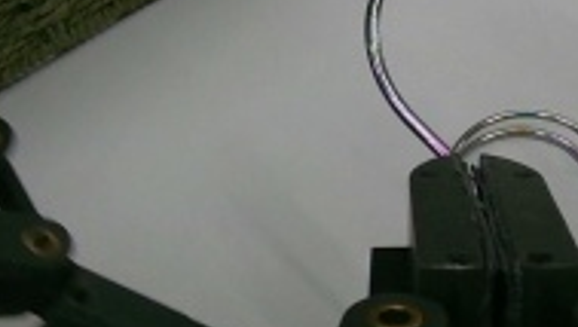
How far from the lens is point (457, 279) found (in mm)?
74

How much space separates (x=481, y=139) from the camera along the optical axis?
0.204 meters

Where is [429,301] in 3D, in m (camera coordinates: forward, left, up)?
(0.070, -0.015, -0.015)

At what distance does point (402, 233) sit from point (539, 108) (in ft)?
0.208

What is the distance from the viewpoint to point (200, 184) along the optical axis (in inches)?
8.59

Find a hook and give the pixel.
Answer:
(374, 10)

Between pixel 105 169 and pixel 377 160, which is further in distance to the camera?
pixel 105 169

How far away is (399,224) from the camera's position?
0.632 ft

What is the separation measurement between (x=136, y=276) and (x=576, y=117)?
14.3 cm

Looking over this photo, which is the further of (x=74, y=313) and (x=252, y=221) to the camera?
(x=252, y=221)

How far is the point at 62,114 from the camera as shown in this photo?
0.825 feet

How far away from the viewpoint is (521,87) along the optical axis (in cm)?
21.3

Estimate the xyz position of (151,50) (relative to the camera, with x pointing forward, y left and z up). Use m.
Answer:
(0.262, 0.050, 0.042)

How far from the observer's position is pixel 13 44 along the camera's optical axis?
255mm

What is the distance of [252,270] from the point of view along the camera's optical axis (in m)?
0.195

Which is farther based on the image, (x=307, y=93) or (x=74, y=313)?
(x=307, y=93)
